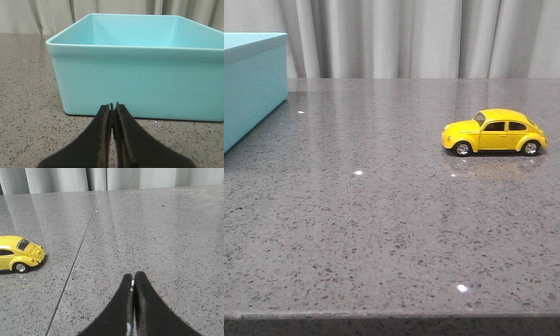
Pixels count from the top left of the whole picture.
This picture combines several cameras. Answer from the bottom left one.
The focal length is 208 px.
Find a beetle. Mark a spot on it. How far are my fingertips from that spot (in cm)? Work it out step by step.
Where the fingertips would meet: at (137, 288), depth ≈ 11.7 cm
Beetle: at (19, 254), depth ≈ 27.3 cm
Ahead = object depth - fingertip depth = 27.3 - 11.7 = 15.6 cm
Right of the fingertips ≈ -15.0 cm
Down from the fingertips ≈ -0.3 cm
Total distance = √(ahead² + right² + down²) = √(15.6² + (-15.0)² + (-0.3)²) = 21.6 cm
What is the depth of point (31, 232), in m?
0.40
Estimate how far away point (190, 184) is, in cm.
71.3
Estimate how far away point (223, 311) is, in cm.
20.6
